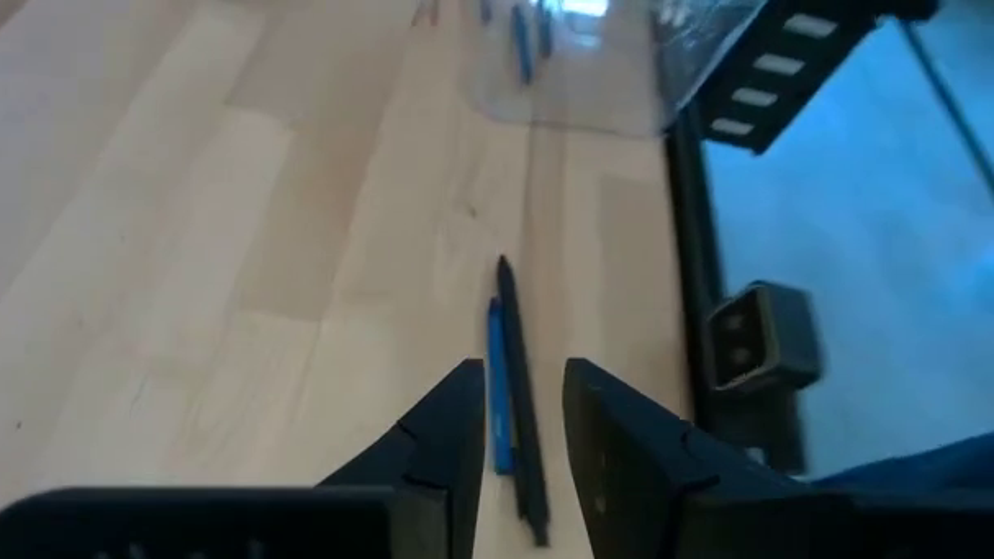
<question>Which has less clearance from the photo's bottom edge, the blue pen near column 497, row 349 or the long black pen near column 533, row 502?
(A) the long black pen
(B) the blue pen</question>
<answer>A</answer>
<question>Ranked by vertical place in the image, with rank 1 nearest the top edge, which of the long black pen near column 533, row 502 or the blue pen near column 497, row 349 has the lower-numbered rank?
(A) the blue pen
(B) the long black pen</question>
<answer>A</answer>
